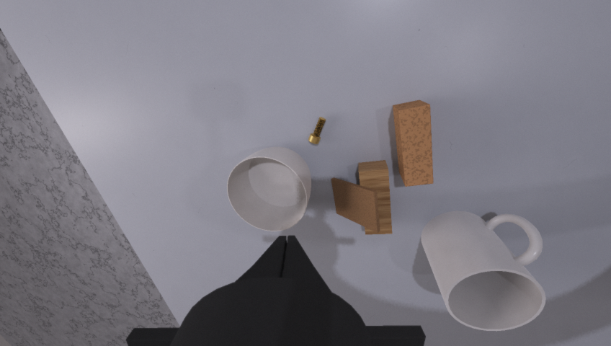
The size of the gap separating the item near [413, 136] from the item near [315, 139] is 8 cm.
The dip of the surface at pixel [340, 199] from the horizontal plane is 42°.
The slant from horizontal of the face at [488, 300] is 90°.
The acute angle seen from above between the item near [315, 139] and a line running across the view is 69°.
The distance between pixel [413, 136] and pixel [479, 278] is 23 cm.
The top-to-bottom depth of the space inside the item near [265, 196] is 6 cm.
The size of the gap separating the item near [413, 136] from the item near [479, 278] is 8 cm.
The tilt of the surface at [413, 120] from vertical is 90°.
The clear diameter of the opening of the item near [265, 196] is 11 cm.
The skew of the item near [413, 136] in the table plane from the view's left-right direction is 77°.
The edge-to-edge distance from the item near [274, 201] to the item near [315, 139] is 3 cm.
